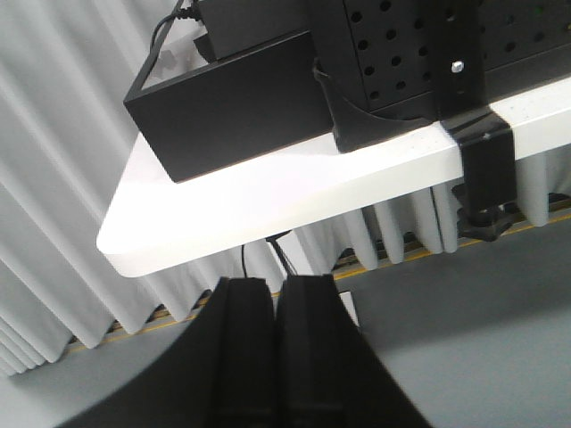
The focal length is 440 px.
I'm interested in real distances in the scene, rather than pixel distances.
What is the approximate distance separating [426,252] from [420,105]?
3.618 ft

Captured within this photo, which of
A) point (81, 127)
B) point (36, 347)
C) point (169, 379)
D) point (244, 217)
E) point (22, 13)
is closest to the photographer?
point (169, 379)

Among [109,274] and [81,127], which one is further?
[109,274]

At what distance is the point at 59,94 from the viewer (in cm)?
102.5

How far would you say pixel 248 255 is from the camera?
1300 mm

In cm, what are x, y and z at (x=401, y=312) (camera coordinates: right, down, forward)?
(33.6, 31.4, 118.3)

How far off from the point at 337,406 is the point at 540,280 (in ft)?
4.10

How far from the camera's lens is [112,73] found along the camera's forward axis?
101.8cm

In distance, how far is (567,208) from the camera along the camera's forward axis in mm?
1230

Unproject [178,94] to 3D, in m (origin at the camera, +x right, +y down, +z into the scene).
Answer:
(-0.066, -0.069, 0.298)

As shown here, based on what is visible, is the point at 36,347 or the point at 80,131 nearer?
the point at 80,131

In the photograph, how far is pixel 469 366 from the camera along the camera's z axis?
101.0 centimetres

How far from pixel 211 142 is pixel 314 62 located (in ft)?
0.32

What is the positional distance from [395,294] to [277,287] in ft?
1.16

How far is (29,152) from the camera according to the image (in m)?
1.13

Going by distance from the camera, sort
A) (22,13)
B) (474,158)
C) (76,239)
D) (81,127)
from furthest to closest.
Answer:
(76,239) → (81,127) → (22,13) → (474,158)

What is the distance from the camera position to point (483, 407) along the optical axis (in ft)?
3.06

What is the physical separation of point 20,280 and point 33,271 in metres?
0.06

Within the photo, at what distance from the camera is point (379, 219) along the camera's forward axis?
1.20 m

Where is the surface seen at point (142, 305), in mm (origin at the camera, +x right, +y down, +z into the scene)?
(-434, 357, 1433)

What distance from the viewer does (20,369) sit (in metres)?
1.48

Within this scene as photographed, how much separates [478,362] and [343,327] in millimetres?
1083

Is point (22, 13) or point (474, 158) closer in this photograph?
point (474, 158)
